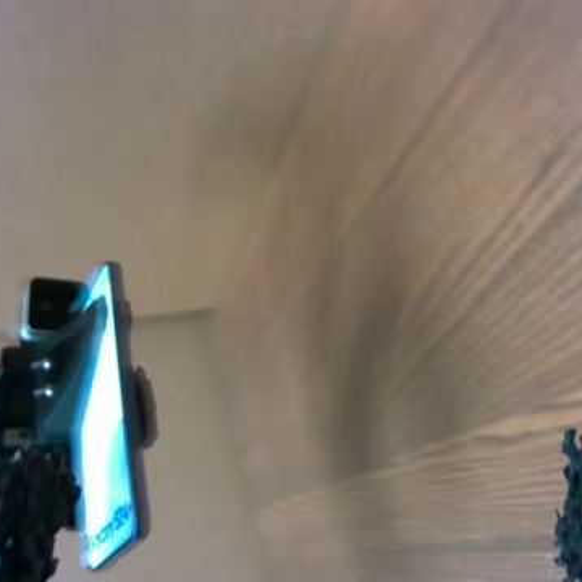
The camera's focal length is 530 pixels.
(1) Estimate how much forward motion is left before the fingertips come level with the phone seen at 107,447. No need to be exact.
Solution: 0.14 metres.
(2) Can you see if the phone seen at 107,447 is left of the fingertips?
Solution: Yep.
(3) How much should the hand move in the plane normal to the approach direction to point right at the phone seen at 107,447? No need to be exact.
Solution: Left 0.11 metres, then down 0.12 metres.
